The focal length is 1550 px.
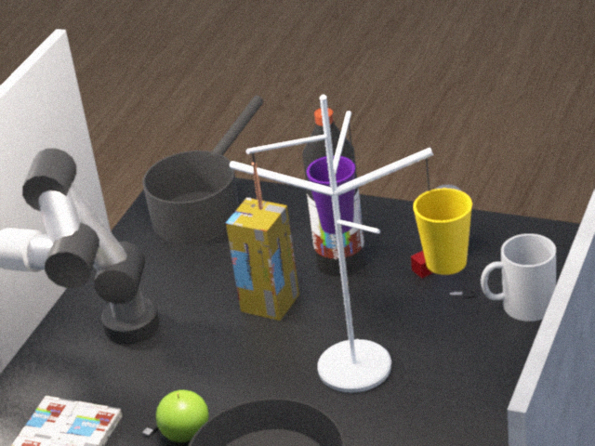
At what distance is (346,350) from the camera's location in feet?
8.285

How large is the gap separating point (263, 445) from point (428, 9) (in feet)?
9.955

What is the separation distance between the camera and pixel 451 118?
4624mm

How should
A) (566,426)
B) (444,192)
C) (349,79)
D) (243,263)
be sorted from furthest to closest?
(349,79) > (243,263) > (444,192) > (566,426)

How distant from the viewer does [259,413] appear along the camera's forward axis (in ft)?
7.896

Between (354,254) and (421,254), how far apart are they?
0.116 meters

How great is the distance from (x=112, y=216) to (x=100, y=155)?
33.0cm

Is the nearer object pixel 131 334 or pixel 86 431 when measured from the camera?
pixel 86 431

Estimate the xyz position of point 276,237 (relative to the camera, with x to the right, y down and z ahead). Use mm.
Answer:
(-35, 24, 2554)

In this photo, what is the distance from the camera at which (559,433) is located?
187.2 cm

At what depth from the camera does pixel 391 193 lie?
4342 mm

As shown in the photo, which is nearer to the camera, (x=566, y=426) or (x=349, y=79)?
(x=566, y=426)

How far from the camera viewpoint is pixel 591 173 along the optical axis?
431.6 cm

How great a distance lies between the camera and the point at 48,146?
9.683ft

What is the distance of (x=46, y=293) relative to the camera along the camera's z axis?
3019mm

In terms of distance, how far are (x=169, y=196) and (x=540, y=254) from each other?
0.754 metres

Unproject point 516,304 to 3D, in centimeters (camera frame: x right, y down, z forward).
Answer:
(36.0, 13.4, 254.6)
